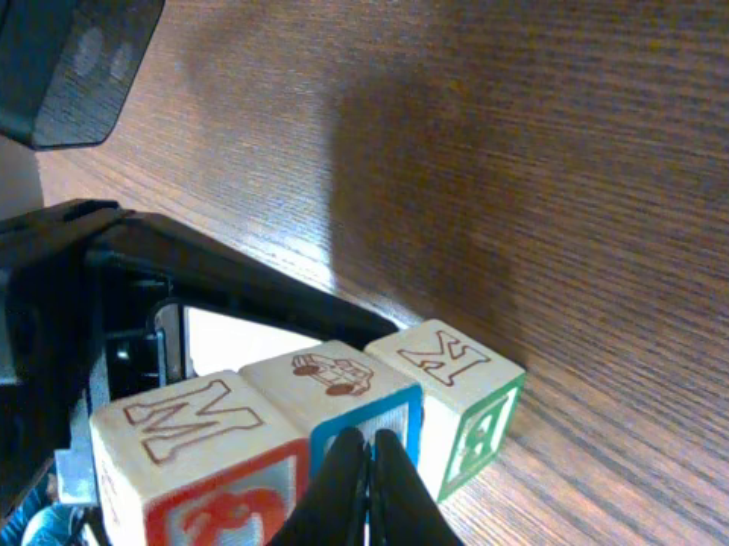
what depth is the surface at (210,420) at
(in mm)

90 mm.

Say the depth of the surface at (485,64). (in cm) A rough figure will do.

12 cm.

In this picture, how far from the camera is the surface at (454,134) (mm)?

128 mm.

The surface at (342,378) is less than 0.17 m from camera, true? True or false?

True.

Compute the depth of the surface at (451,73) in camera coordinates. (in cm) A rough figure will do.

13 cm.

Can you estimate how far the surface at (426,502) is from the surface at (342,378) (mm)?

45 mm.

